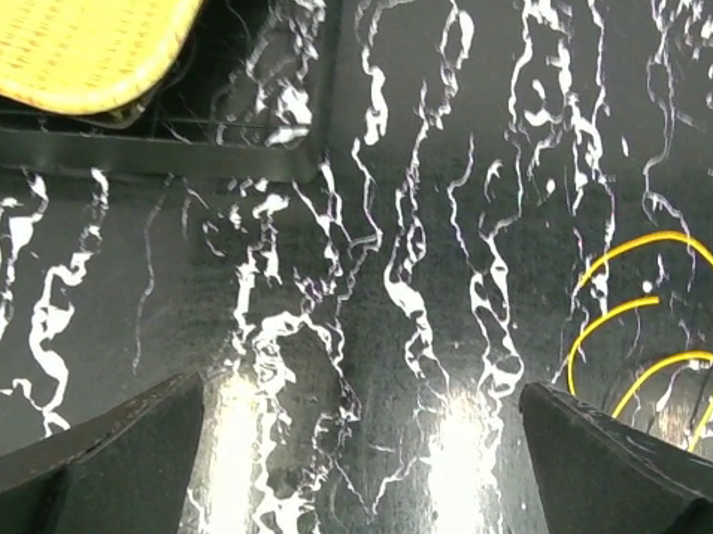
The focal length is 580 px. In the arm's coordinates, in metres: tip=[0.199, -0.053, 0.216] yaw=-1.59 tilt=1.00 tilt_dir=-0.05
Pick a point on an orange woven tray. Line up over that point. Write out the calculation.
Orange woven tray: pixel (70, 35)
Spot straight below the gripper: (354, 395)
Error right in the picture ≈ -0.171 m
Error up in the picture ≈ 0.208 m
Picture right, in the arm's axes = (cos(yaw), sin(yaw)) = (cos(-1.59), sin(-1.59)) = (-0.019, -1.000)
Picture up, in the arm's axes = (-sin(yaw), cos(yaw)) = (1.000, -0.019)
Move = error right * picture right + error up * picture up = -0.171 * (-0.019, -1.000) + 0.208 * (1.000, -0.019) = (0.211, 0.167) m
New position = tip + move = (0.199, -0.053) + (0.211, 0.167) = (0.410, 0.114) m
Length of the move = sqrt(0.211^2 + 0.167^2) = 0.269 m
Lined up before moving (within 0.02 m)? 0.269 >= 0.02, so no
